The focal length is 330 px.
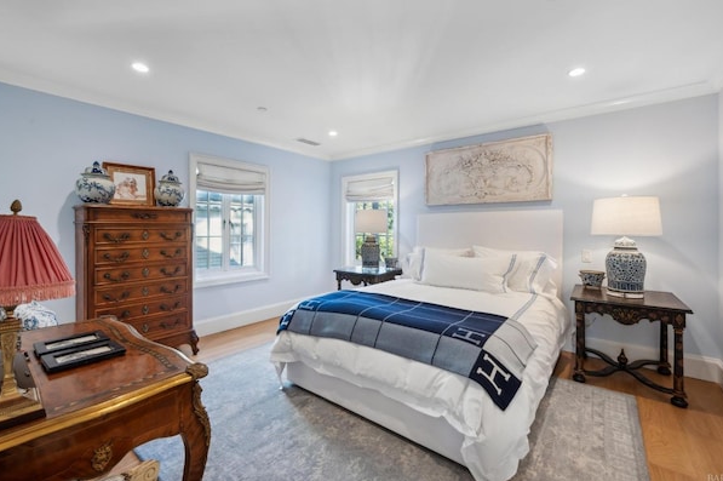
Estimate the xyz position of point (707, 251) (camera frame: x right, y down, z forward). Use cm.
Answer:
(280, 9, 263)

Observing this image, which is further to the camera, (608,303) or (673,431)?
(608,303)

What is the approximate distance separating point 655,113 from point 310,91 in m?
2.98

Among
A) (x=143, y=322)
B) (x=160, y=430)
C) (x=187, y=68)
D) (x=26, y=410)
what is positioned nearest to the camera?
(x=26, y=410)

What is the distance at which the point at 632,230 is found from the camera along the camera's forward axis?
2.51 meters

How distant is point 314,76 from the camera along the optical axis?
99.8 inches

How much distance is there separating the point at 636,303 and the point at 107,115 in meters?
4.72

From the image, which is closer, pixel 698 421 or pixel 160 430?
pixel 160 430

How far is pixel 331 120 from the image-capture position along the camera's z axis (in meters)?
3.54

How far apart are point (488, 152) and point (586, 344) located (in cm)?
218

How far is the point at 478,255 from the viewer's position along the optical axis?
11.2 feet

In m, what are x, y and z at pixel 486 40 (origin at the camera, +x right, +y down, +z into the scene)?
(0.79, -1.27, 2.05)

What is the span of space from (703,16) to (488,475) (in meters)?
2.72

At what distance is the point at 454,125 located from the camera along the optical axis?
12.0 ft

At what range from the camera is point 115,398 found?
1.01m

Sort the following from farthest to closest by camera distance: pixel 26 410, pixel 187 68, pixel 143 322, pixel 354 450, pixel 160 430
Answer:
pixel 143 322, pixel 187 68, pixel 354 450, pixel 160 430, pixel 26 410

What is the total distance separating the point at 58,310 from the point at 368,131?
3491 millimetres

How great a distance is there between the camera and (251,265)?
14.5 feet

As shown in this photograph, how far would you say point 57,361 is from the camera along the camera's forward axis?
121cm

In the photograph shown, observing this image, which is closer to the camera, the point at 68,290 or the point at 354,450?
the point at 68,290

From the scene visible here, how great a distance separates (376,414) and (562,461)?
103cm

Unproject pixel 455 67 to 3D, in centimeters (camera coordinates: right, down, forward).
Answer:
(69, -127, 238)

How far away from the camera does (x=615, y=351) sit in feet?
9.82
